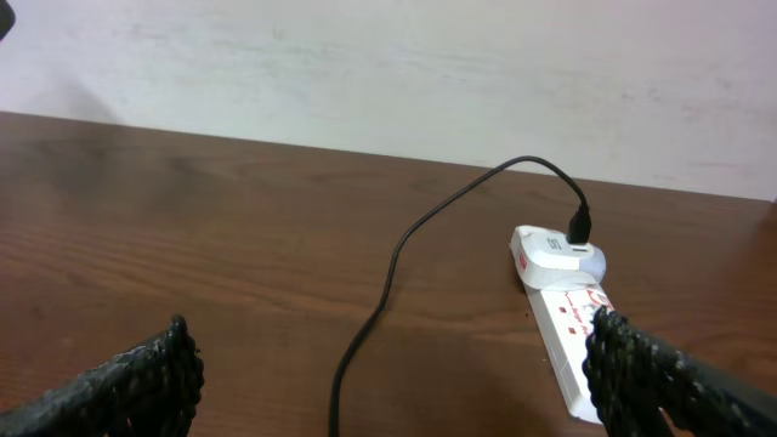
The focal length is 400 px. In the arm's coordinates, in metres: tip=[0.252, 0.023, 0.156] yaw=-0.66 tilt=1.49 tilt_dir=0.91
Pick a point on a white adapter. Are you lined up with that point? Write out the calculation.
White adapter: at (562, 267)
Spot straight below the gripper: below the image
Gap right in the image ≈ 0.155 m
Gap up in the image ≈ 0.200 m
Image right, in the arm's axes = (cos(yaw), sin(yaw)) = (cos(-0.66), sin(-0.66)) = (0.790, -0.613)
Image up, in the arm's axes = (-sin(yaw), cos(yaw)) = (0.613, 0.790)
Move = gap right × image right + gap up × image up = 0.155 × (0.790, -0.613) + 0.200 × (0.613, 0.790) = (0.245, 0.063) m
Goal = tip + move = (0.252, 0.023) + (0.245, 0.063) = (0.497, 0.086) m
Length of the move = √(0.245² + 0.063²) = 0.253 m
Lined up (within 0.02 m)? 0.253 ≥ 0.02, so no
